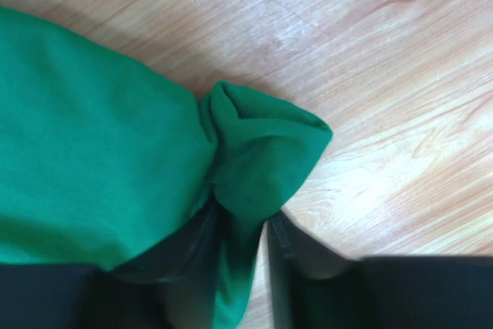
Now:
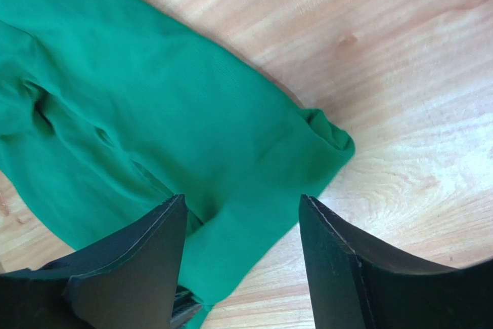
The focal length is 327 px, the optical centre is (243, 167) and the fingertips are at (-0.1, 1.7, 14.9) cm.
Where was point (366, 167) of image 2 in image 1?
[302, 189]
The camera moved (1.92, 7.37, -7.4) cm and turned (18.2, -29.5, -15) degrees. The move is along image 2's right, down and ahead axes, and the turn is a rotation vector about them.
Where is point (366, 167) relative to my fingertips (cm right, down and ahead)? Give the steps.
Same point in image 1: (302, 189)
Lens distortion: small
Without the rotation = (302, 189) rotated by (-18.2, 29.5, 15) degrees = (503, 374)
Parallax in y = 374 - 167 = 207 px
Pixels from centre = 374 - 167 = 207 px
Depth = (focal length · move down - pixels from centre · move ahead) / parallax = (327 · 7.37 - 207 · (-7.4)) / 207 = (2409.99 - (-1531.8)) / 207 = 3941.79 / 207 = 19.0 cm
Right of the camera = (x - centre x) · depth / focal length = (366 - 243) · 19.0 / 327 = 7.1 cm
Down from the camera = (y - centre y) · depth / focal length = (167 - 167) · 19.0 / 327 = 0.0 cm
Offset = (right, down, depth) - fingertips = (7.1, 0.0, 19.0) - (-0.1, 1.7, 14.9) = (7.2, -1.7, 4.1) cm
Between the fingers? no
